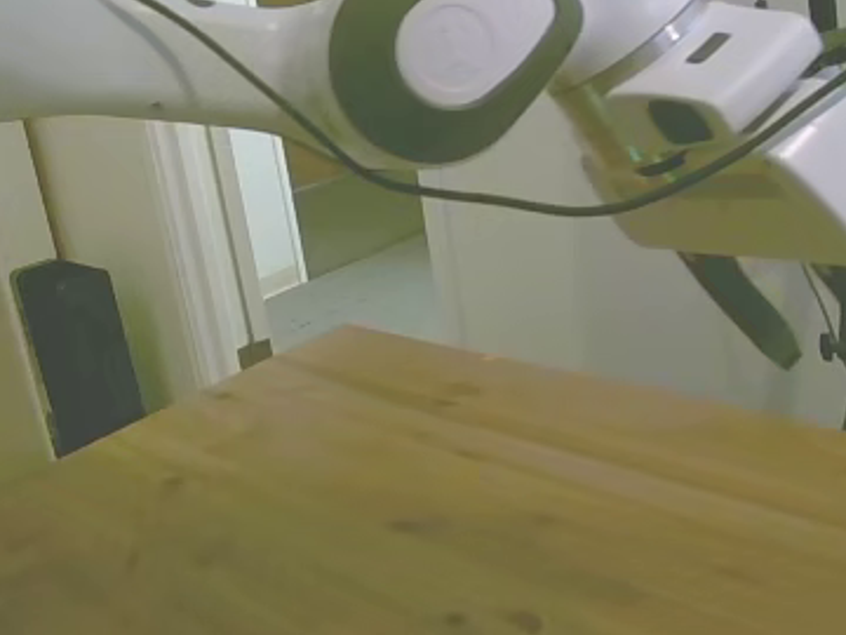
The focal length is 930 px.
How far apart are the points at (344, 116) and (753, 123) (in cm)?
16.9
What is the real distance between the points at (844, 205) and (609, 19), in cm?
12.6
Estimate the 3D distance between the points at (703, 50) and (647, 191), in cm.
11.5
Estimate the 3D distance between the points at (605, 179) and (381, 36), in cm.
20.7
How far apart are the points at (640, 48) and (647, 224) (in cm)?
14.3
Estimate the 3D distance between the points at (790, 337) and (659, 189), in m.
0.131
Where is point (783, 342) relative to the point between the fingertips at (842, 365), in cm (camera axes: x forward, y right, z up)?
3.5, -2.1, 0.8
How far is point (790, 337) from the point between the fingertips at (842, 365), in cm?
4.1
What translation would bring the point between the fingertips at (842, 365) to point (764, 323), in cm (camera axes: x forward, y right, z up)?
2.9, -3.3, 2.0
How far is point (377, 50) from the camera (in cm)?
36.3
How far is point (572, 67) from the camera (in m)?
0.418
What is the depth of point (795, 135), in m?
0.376
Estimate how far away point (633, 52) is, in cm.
41.0
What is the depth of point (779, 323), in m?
0.538
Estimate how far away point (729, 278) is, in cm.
52.5
